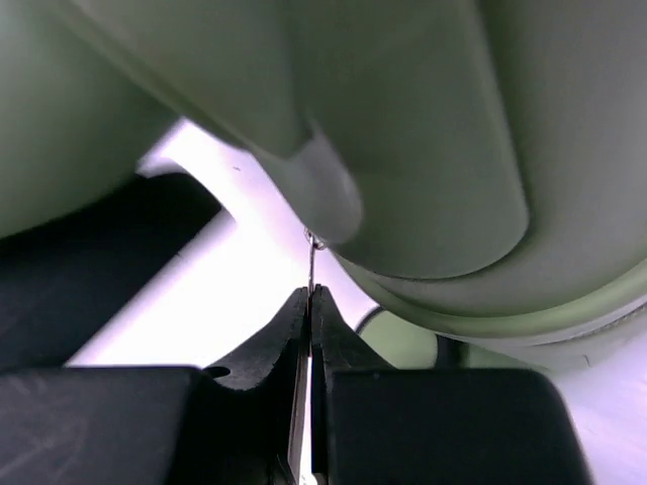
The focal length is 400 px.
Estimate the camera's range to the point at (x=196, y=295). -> 0.355 m.
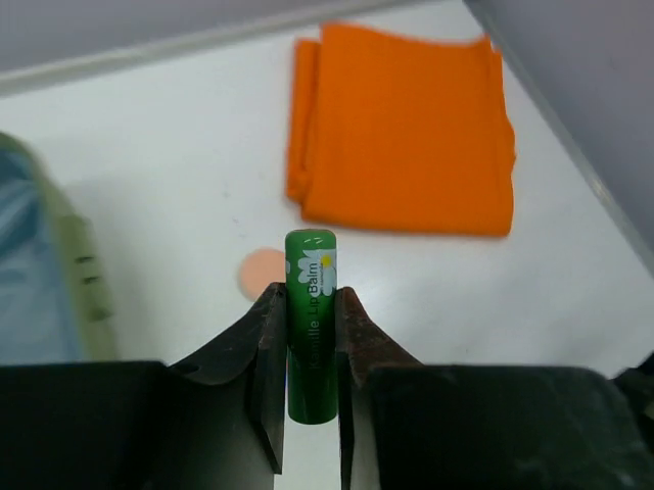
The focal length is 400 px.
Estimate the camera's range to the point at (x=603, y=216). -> 0.573 m.
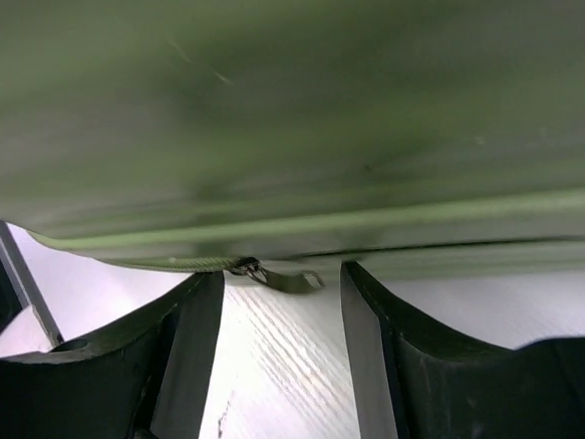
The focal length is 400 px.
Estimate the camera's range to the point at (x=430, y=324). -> 0.087 m.
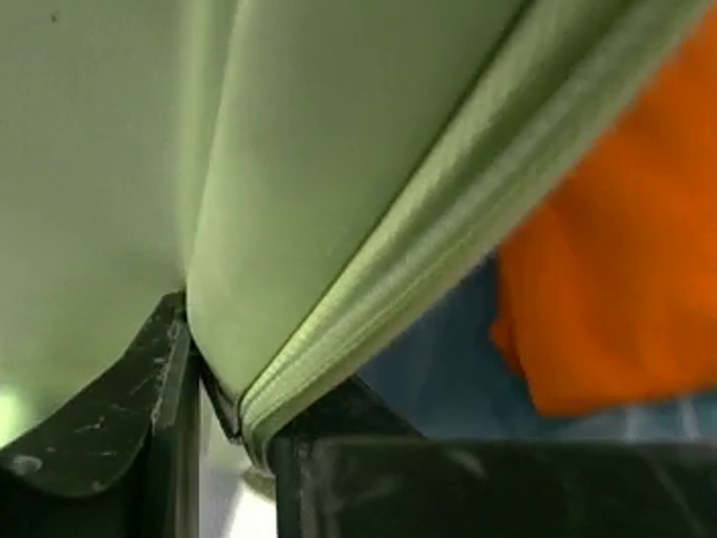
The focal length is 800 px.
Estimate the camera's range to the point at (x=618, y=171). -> 0.385 m.
